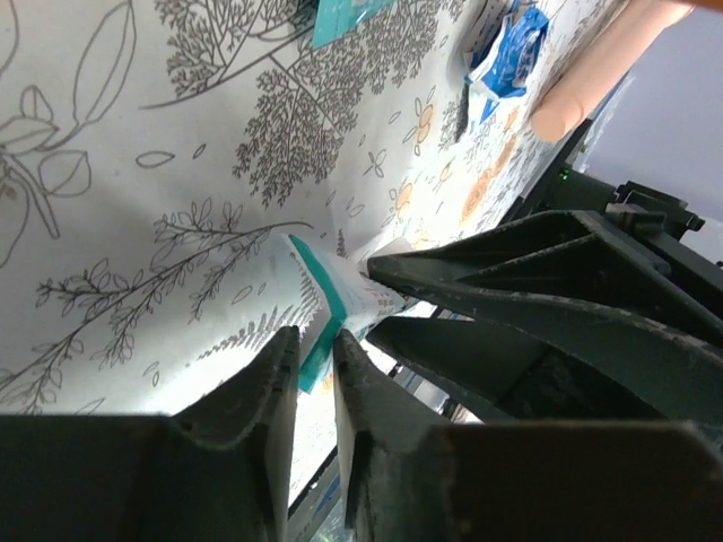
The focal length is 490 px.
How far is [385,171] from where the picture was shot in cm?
18.8

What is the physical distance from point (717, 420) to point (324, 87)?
121 millimetres

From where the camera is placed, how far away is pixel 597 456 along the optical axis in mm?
33

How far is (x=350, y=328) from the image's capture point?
15.2 centimetres

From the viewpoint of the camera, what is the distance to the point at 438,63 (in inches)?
7.12

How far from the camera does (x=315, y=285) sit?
147mm

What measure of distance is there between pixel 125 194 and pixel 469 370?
0.136 m

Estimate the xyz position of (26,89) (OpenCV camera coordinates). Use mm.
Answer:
(-49, -26, 66)

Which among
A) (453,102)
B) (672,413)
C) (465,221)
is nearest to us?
(672,413)

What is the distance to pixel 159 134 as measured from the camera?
90 millimetres

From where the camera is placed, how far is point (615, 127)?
32.17 inches

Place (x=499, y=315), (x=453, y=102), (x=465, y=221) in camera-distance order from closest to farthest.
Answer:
(x=499, y=315) → (x=453, y=102) → (x=465, y=221)

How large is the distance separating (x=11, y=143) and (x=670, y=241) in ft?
0.620

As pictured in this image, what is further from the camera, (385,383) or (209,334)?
(209,334)

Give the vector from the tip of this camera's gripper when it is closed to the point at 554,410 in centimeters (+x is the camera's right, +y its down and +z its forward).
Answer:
(8.1, 2.8, 2.4)

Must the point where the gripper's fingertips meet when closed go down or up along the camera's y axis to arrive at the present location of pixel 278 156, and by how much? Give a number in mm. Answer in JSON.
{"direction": "up", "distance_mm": 50}

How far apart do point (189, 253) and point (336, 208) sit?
65 mm

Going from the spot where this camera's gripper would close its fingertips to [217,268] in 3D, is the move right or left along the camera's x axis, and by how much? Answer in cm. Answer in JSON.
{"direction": "left", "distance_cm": 2.4}

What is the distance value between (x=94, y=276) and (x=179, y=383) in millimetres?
55

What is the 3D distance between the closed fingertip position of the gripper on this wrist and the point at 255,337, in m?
0.027

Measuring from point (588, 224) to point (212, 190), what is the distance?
0.131 m

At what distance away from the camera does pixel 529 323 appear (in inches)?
5.95

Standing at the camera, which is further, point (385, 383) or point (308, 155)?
point (308, 155)

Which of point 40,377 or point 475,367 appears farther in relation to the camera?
point 475,367

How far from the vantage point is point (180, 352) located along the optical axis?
0.131 metres

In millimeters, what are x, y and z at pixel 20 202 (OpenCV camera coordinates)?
(-55, -11, 73)

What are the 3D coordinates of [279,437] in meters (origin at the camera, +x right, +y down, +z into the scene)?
(-0.015, 0.031, 0.089)
